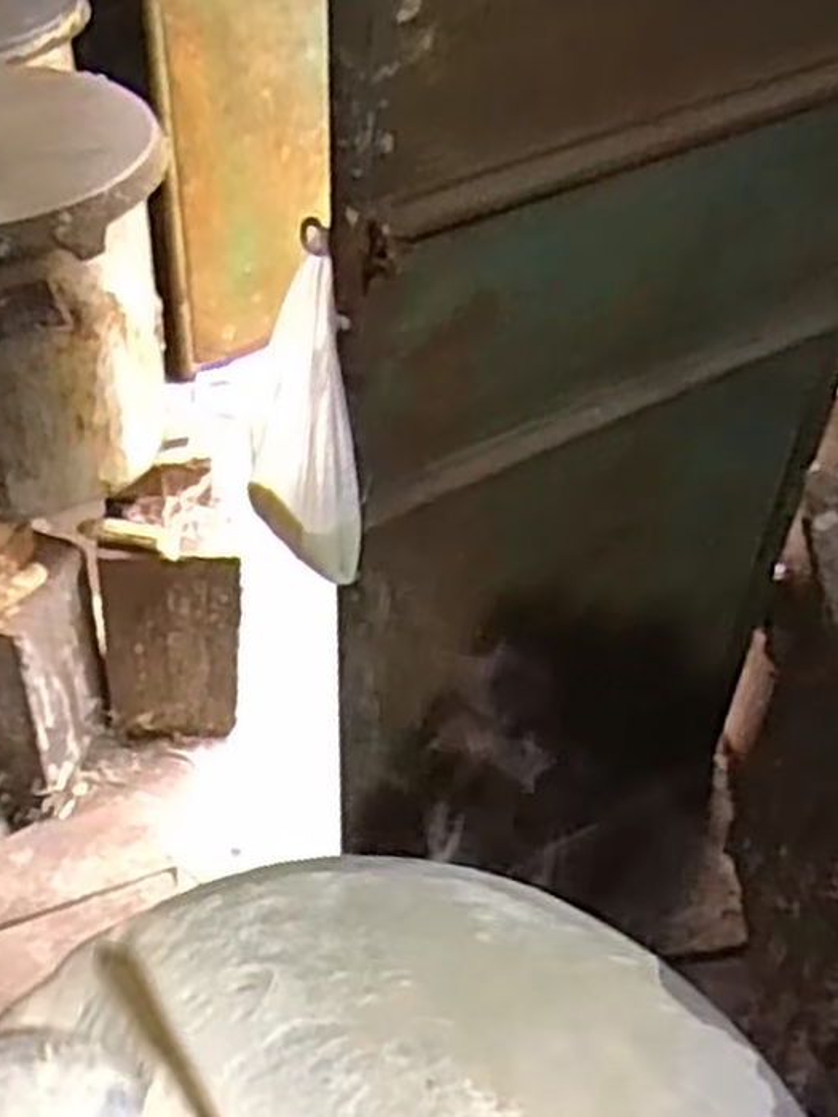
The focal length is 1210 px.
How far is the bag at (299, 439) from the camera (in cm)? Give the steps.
Endpoints: (309, 252), (345, 586)
Real size: about 26.8 cm
Size in pixels = sqrt((345 - 309)^2 + (586 - 252)^2) = 336 px
Depth = focal length * real size / size in pixels = 1210 * 26.8 / 336 = 96.5 cm
